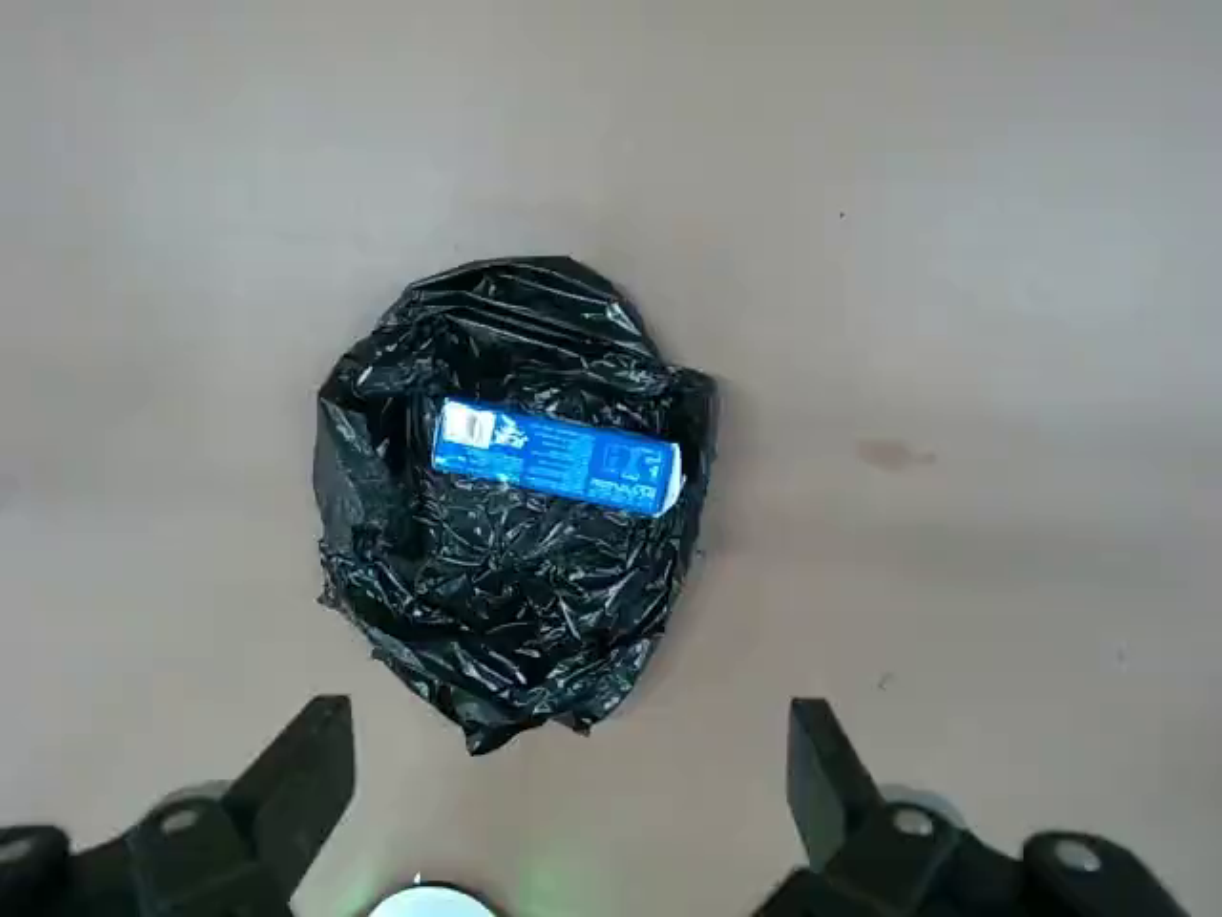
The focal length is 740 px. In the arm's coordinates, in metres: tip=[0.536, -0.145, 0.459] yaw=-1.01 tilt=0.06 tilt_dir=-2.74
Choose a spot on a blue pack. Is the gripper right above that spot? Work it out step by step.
Blue pack: pixel (617, 469)
Going straight down, the gripper lands at: (617, 436)
Gap right in the image ≈ 0.000 m
Gap up in the image ≈ -0.024 m
Image right, in the arm's axes = (cos(yaw), sin(yaw)) = (cos(-1.01), sin(-1.01)) = (0.532, -0.847)
Image up, in the arm's axes = (-sin(yaw), cos(yaw)) = (0.847, 0.532)
Move = gap right · image right + gap up · image up = 0.000 · (0.532, -0.847) + (-0.024) · (0.847, 0.532) = (-0.020, -0.013) m
New position = tip + move = (0.536, -0.145) + (-0.020, -0.013) = (0.516, -0.158) m
Length of the move = √((-0.020)² + (-0.013)²) = 0.024 m
Lined up (within 0.02 m)? 0.024 ≥ 0.02, so no
